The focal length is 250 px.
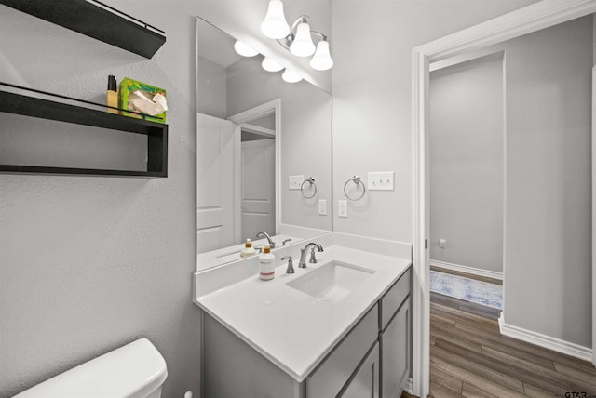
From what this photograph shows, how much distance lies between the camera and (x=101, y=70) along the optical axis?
0.80 meters

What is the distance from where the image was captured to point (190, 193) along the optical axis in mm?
1037

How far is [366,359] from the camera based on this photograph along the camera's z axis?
99cm

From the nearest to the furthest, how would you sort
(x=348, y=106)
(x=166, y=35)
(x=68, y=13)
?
(x=68, y=13) < (x=166, y=35) < (x=348, y=106)

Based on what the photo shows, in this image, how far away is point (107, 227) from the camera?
819 mm

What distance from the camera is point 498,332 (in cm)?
213

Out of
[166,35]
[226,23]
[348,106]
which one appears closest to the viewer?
[166,35]

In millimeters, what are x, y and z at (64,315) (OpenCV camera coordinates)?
(-698, 350, 741)

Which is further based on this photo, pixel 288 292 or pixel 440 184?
pixel 440 184

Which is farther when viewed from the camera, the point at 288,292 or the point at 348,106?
the point at 348,106

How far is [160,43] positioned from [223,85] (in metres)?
0.36

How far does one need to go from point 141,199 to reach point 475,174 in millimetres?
3865

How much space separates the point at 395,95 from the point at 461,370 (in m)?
1.89

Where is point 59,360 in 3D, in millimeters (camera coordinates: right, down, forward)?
(-706, 477, 732)

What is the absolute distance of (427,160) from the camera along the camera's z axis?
147 cm

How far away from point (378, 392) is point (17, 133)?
1583 mm

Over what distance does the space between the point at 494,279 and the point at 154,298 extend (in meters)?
3.89

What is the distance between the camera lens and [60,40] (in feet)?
2.39

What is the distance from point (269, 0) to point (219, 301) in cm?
154

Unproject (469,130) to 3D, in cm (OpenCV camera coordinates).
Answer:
(233, -93, 337)

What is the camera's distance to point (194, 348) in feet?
3.44

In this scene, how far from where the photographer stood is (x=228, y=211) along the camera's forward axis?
1.22 meters
